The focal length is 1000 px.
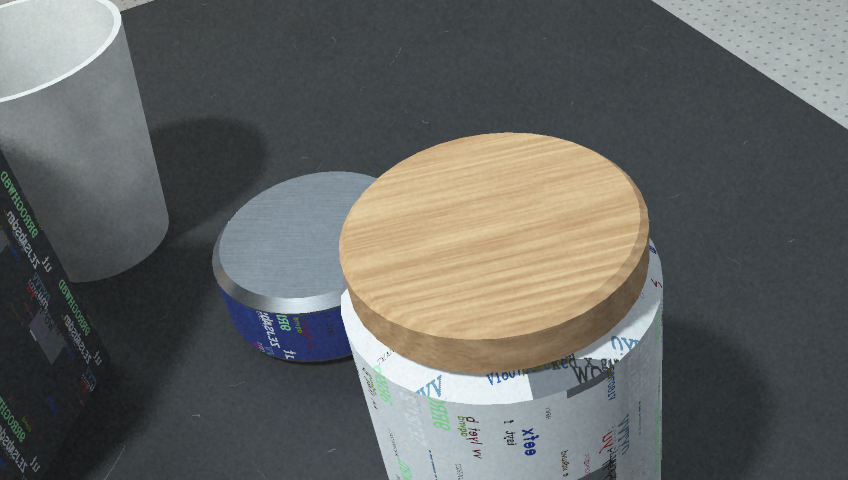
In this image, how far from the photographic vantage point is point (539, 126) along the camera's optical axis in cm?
49.1

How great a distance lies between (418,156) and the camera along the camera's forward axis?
26.6cm

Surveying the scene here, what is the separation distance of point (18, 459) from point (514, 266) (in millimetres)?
221

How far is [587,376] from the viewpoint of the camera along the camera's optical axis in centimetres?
22.6

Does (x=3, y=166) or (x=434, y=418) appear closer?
(x=434, y=418)

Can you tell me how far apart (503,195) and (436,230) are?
0.020 m

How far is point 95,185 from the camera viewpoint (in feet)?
1.370

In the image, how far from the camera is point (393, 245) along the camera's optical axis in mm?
240

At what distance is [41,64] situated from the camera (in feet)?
1.494

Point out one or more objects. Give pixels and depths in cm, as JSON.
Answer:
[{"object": "jar", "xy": [507, 313], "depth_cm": 21.8}]

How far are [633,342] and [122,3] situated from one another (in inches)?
113.99

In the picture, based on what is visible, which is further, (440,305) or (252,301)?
(252,301)

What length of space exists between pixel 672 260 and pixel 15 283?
0.825ft

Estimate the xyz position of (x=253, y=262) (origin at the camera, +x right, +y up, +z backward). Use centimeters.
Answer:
(-6.7, -0.9, -39.1)

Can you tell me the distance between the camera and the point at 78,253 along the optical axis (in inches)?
17.25

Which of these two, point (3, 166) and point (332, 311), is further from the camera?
point (332, 311)

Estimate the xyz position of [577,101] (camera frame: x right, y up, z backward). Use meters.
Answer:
(0.077, 0.070, -0.502)

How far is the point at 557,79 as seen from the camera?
519mm
